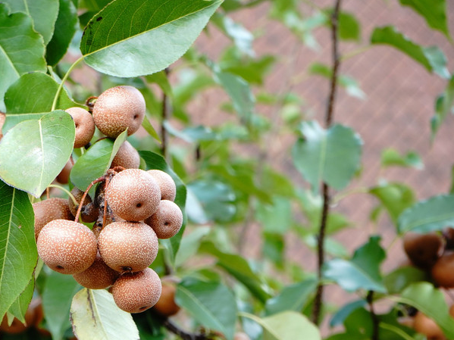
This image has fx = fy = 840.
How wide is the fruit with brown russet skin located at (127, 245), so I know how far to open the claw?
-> 2.5cm
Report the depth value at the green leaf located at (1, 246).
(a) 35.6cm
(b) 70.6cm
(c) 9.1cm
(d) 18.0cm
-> (a) 35.6cm
